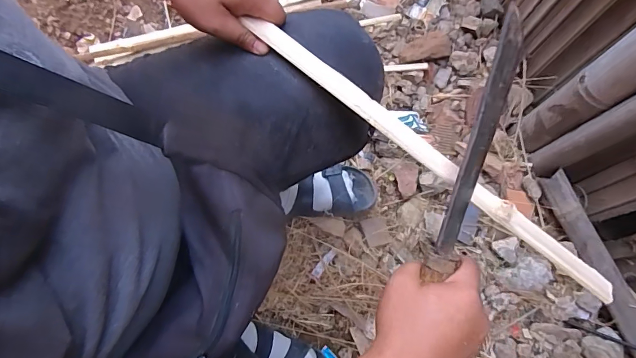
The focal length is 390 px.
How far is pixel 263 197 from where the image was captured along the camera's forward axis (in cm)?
39.2

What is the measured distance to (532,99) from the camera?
2.618ft

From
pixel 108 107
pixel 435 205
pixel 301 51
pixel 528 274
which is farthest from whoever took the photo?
pixel 435 205

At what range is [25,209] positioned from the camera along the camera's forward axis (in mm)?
230

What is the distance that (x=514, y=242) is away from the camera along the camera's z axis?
2.354 ft

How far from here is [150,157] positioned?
36.6 cm

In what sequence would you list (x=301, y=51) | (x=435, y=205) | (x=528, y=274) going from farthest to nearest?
(x=435, y=205) → (x=528, y=274) → (x=301, y=51)

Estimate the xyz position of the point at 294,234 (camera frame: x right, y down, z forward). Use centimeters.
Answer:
(-4.4, 10.3, 72.0)

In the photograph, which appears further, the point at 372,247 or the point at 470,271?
the point at 372,247

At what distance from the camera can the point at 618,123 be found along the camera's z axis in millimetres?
584

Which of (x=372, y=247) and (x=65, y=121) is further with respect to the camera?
(x=372, y=247)

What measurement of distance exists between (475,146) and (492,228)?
464 mm

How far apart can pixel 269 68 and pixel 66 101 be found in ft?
0.664

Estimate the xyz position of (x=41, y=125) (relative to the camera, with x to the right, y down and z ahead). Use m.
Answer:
(-0.167, -0.032, 0.237)

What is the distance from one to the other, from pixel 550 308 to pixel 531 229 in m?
0.448

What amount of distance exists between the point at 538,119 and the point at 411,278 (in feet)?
1.765

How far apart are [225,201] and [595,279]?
330 mm

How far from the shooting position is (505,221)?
13.87 inches

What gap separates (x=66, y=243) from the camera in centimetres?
27.4

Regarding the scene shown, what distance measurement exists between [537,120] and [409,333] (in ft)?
1.904

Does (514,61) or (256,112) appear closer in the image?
(514,61)

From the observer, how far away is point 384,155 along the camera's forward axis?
0.802 m

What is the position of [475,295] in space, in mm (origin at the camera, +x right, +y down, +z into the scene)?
(131, 97, 325)
